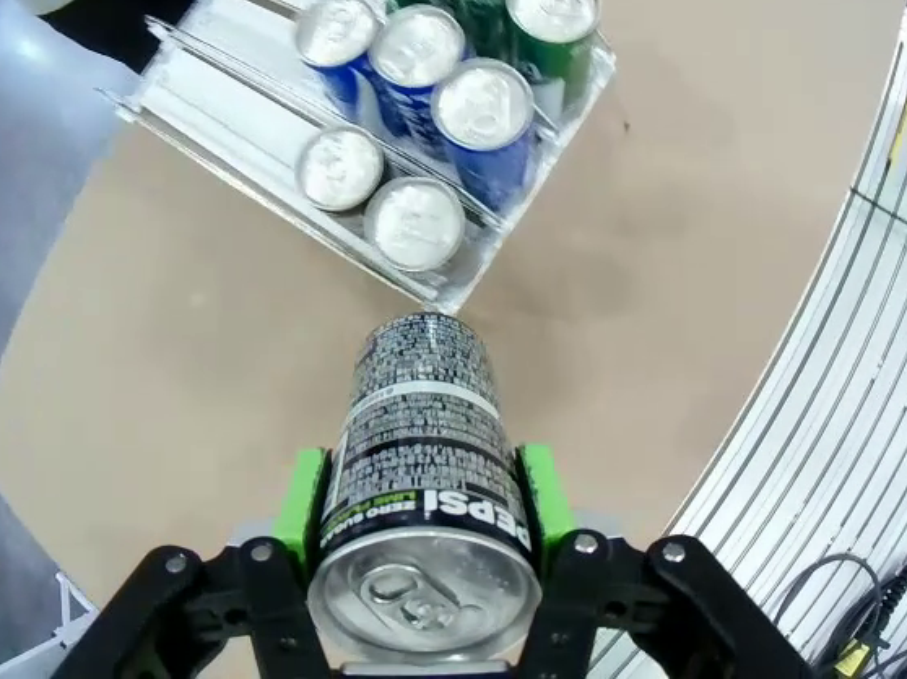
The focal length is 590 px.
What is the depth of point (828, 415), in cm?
48.8
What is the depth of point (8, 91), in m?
1.677
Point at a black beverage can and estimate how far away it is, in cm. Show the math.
Position in the image: (421, 444)
Endpoints: (327, 488), (520, 488)
Apparent size = 520 - 327 = 193 px
Real size ≈ 4.3 cm
Depth = focal length · real size / apparent size = 590 · 4.3 / 193 = 13.1 cm
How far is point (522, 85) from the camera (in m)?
0.292
